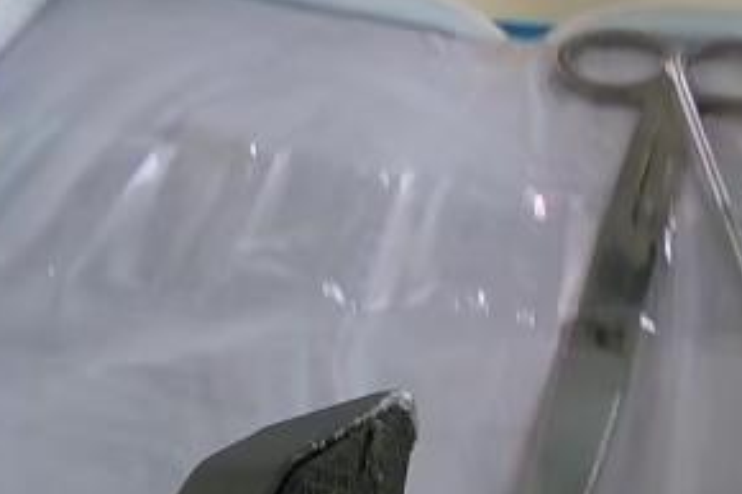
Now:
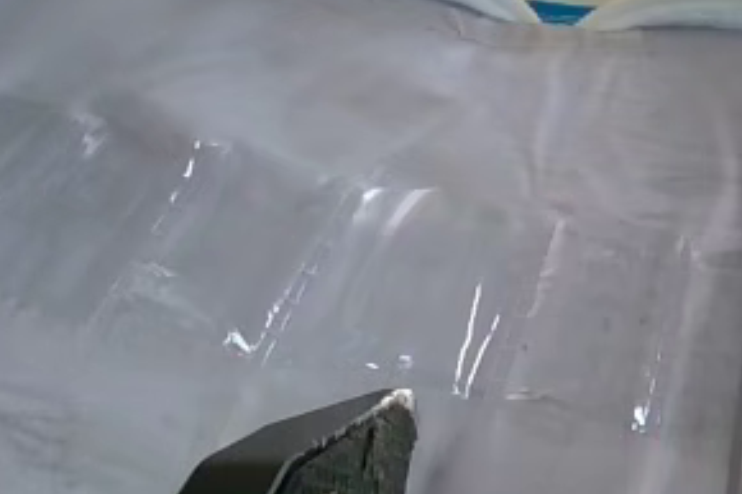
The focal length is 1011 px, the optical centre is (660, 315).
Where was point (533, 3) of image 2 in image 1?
[501, 25]
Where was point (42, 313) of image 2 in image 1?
[152, 291]
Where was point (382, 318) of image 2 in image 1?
[447, 273]
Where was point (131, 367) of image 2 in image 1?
[246, 324]
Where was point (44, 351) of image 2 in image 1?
[165, 319]
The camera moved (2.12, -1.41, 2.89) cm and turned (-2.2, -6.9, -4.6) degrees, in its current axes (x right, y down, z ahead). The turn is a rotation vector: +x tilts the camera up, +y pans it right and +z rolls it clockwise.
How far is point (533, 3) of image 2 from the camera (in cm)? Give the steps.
In image 1: (501, 25)
Lens distortion: small
Without the rotation = (501, 25) rotated by (2.2, 6.9, 4.6) degrees = (648, -21)
Parallax in x = 648 - 533 = 115 px
Pixels from centre = 648 - 660 = -12 px
Depth = (focal length · move right - pixels from centre · move ahead) / parallax = (1011 · 2.12 - (-12) · 2.89) / 115 = (2143.32 - (-34.68)) / 115 = 2178 / 115 = 18.9 cm
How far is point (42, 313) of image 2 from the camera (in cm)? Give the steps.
In image 1: (152, 291)
Lens distortion: too large to triangulate
Depth ≈ 12.1 cm
